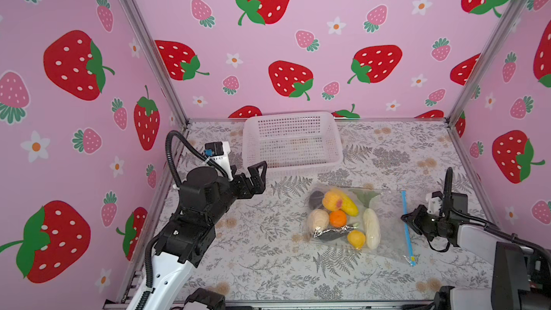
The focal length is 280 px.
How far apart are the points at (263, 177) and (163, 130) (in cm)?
61.6
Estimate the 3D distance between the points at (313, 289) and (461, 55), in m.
0.96
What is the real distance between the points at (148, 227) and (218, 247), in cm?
28.7
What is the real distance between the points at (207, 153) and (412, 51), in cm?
82.3
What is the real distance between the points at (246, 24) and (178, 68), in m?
0.34
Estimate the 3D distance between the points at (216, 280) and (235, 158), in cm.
45.1
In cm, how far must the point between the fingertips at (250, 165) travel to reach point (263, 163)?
5.2
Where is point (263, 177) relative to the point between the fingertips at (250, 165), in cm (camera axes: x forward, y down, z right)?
-5.4, 2.4, 4.2
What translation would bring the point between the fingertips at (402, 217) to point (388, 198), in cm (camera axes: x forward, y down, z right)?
6.5, -5.2, -2.6
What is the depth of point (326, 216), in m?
0.90
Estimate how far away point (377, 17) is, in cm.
93.6
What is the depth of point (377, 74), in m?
1.11
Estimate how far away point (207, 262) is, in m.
0.86
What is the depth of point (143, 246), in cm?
92.8
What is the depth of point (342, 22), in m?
0.95
